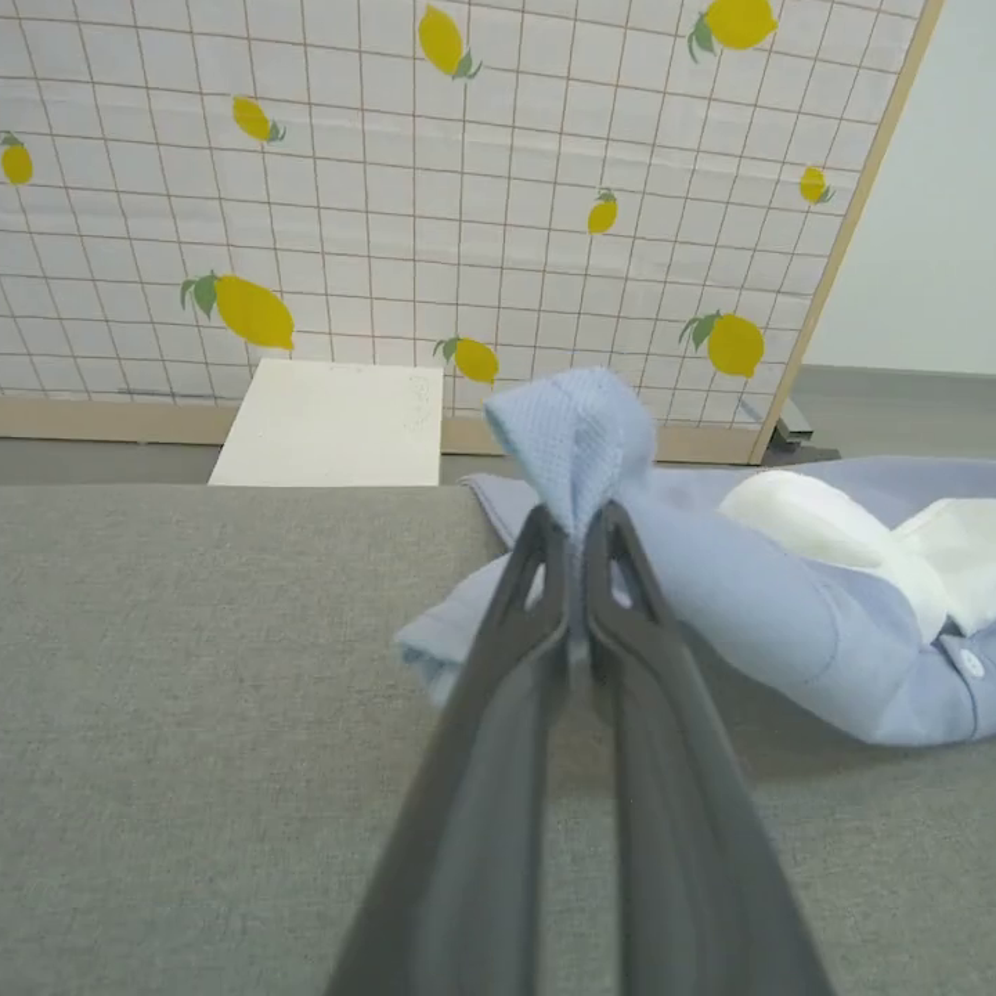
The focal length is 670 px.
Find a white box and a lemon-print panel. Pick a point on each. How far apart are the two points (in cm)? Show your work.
White box: at (329, 421), depth ≈ 74.9 cm
Lemon-print panel: at (295, 209), depth ≈ 70.1 cm
Difference across the image ≈ 21.9 cm
Depth difference = 74.9 - 70.1 = 4.8 cm
Straight-line distance = sqrt(difference across the image^2 + depth difference^2) = sqrt(21.9^2 + 4.8^2) = 22.4 cm
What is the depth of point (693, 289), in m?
0.817
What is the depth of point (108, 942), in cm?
19.1
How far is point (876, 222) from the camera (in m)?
0.979
